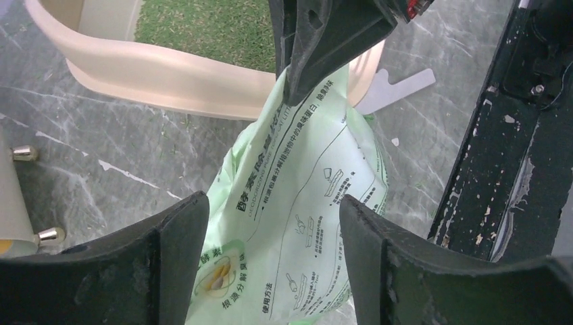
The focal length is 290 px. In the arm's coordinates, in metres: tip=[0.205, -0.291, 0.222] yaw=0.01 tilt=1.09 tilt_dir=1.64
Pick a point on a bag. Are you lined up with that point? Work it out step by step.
Bag: pixel (303, 158)
Going straight down, the gripper lands at: (287, 206)
Gap right in the image ≈ 0.011 m
Gap up in the image ≈ 0.035 m
Image right, in the arm's axes = (cos(yaw), sin(yaw)) = (cos(0.01), sin(0.01)) = (1.000, 0.010)
Image up, in the arm's axes = (-sin(yaw), cos(yaw)) = (-0.010, 1.000)
Move = gap right × image right + gap up × image up = 0.011 × (1.000, 0.010) + 0.035 × (-0.010, 1.000) = (0.011, 0.035) m
New position = tip + move = (0.205, -0.291) + (0.011, 0.035) = (0.216, -0.256) m
Length of the move = √(0.011² + 0.035²) = 0.037 m
Lined up (within 0.02 m)? 0.037 ≥ 0.02, so no
